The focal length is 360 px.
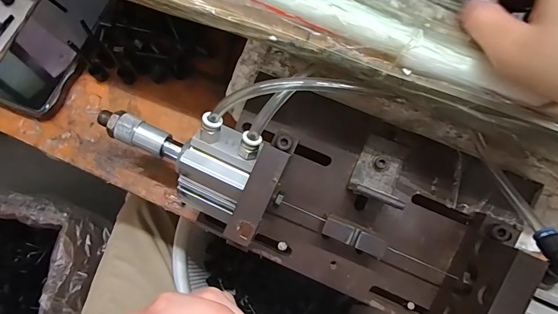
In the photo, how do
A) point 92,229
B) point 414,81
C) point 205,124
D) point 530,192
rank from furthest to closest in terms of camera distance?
point 92,229 → point 530,192 → point 205,124 → point 414,81

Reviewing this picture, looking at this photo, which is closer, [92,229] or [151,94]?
[151,94]

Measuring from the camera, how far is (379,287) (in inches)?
12.20

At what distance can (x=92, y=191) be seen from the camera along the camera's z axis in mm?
1227

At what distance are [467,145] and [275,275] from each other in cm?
34.7

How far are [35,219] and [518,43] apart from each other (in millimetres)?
674

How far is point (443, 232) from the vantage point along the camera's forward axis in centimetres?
30.7

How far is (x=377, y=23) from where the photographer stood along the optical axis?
0.223 metres

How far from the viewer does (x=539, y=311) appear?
0.245 m

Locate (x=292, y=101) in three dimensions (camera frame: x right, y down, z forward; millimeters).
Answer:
(10, -48, 323)

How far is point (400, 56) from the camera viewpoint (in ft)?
0.740

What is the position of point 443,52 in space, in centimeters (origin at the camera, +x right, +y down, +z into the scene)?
(9.3, -6.0, 22.1)

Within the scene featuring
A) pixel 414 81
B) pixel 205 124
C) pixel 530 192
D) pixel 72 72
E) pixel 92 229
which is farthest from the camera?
pixel 92 229

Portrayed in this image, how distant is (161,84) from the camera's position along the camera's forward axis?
1.219 ft

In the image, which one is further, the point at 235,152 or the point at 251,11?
the point at 235,152

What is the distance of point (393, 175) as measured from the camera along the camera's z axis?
306 mm

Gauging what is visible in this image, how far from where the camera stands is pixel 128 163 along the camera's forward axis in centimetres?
35.0

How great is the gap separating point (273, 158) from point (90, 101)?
230 millimetres

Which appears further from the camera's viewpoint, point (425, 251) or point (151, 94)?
point (151, 94)

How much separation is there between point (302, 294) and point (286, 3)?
1.446 ft

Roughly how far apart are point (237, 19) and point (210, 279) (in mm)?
449

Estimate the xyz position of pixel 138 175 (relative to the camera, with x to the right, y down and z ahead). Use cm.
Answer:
(-13.9, 1.9, 34.6)

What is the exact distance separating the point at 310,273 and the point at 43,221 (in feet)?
1.623
